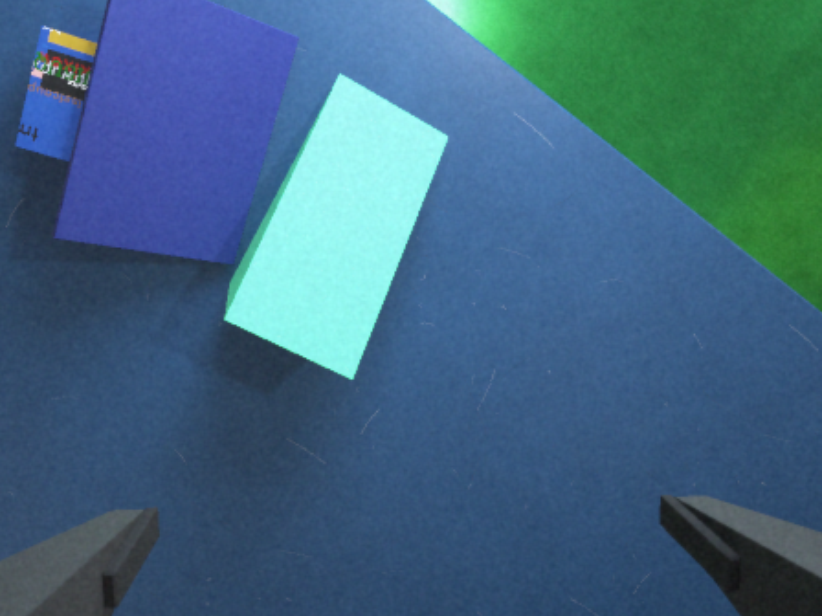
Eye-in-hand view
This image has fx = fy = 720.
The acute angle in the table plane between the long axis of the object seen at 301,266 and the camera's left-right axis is 60 deg.
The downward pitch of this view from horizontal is 70 deg.
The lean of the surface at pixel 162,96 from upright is 62 deg.
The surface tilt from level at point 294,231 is 28 deg.
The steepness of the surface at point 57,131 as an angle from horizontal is 0 deg.
